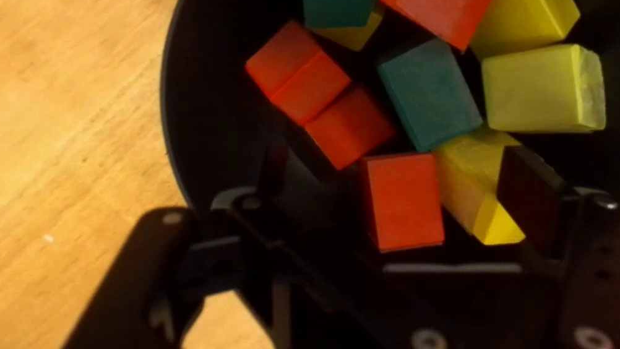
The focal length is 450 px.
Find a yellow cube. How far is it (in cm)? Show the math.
Location: (468, 176)
Edges: (473, 132), (481, 242)
Span in the image = √((481 − 473)² + (242 − 132)²) = 110 px
Real span ≈ 4.4 cm
Depth = focal length × real span ÷ span in the image = 450 × 4.4 ÷ 110 = 18.0 cm
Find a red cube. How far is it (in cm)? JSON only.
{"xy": [405, 202], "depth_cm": 17.9}
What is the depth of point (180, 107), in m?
0.164
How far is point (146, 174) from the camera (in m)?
0.236
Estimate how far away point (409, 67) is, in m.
0.174
